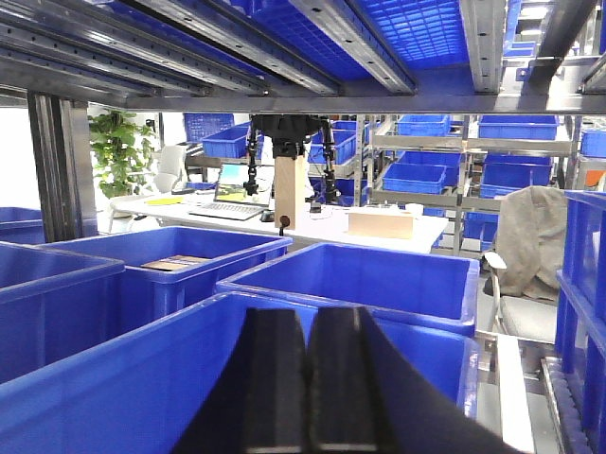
Operator: Can you tell how far point [42, 379] is from the camera? Answer in inches.
Robot: 12.8
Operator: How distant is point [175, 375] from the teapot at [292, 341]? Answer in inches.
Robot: Not in frame.
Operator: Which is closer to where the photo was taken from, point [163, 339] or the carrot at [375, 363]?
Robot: Not visible.
Operator: What's the distance from my viewpoint to the dark blue tub at [123, 397]? Answer in inches.
Robot: 15.8
